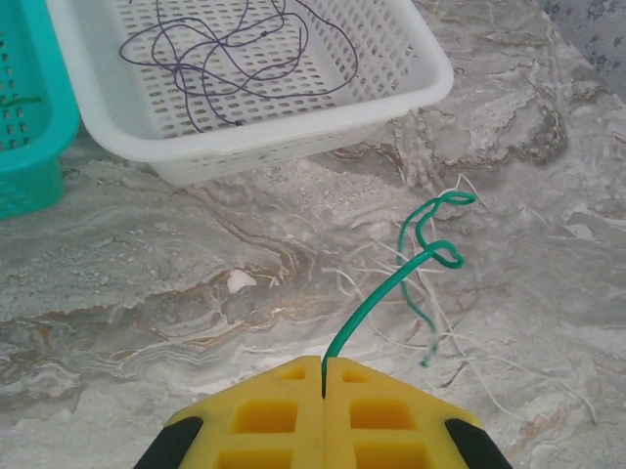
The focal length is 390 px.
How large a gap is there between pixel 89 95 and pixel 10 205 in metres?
0.104

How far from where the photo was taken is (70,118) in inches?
8.11

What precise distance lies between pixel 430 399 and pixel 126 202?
0.968ft

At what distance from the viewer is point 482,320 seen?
33.6 centimetres

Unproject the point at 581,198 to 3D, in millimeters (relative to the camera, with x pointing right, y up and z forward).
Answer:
(298, 41, 429)

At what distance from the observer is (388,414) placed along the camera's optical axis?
0.236 ft

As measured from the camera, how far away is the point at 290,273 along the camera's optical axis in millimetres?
312

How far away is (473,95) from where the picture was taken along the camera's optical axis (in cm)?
45.6

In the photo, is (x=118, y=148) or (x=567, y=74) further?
(x=567, y=74)

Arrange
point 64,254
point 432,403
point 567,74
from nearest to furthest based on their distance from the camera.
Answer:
point 432,403 < point 64,254 < point 567,74

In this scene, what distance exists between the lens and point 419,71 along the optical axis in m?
0.313

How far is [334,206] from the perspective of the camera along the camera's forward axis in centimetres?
34.7

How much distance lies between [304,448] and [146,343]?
244mm

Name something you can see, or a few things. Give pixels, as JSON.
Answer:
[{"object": "green cable", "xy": [387, 282]}]

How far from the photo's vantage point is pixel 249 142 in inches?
9.01

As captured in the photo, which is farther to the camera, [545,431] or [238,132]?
[545,431]

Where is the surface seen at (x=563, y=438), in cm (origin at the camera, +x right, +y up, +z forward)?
(20.1, -16.6, 31.0)

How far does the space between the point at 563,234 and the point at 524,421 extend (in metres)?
0.201
